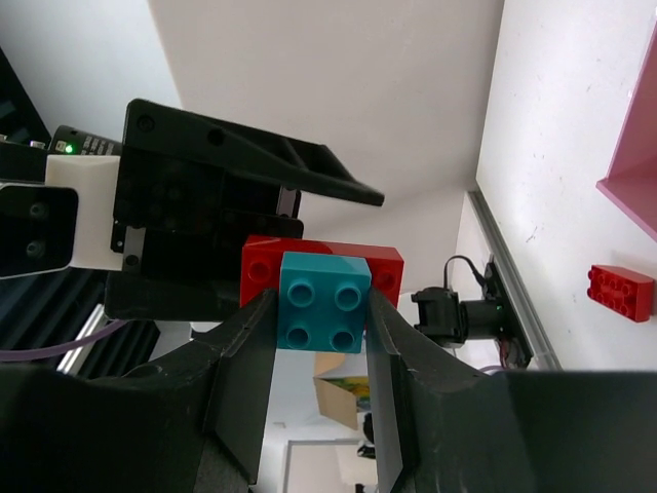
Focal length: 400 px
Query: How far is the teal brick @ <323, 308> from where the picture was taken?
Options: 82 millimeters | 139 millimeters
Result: 139 millimeters
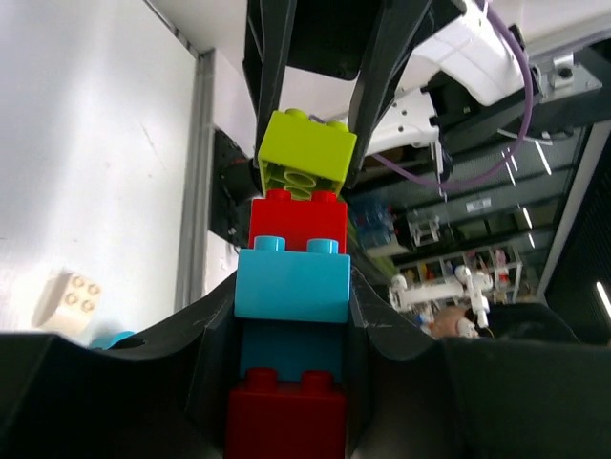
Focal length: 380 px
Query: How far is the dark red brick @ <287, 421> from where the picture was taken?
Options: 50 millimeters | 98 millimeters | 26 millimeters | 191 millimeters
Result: 98 millimeters
